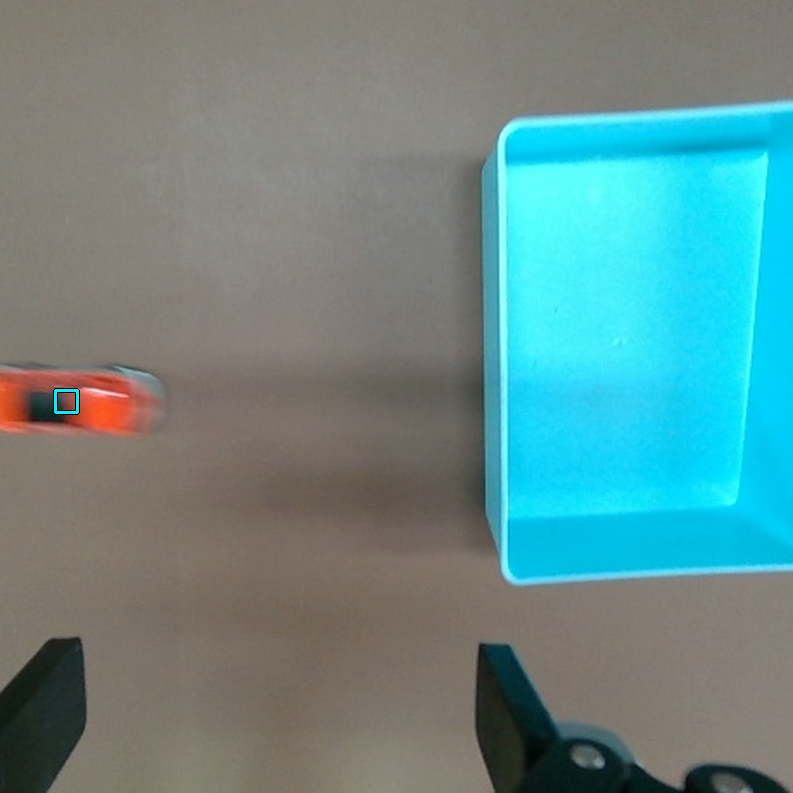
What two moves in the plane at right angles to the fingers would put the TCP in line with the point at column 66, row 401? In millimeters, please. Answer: left by 201 and up by 28
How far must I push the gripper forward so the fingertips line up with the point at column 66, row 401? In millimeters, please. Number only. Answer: 388
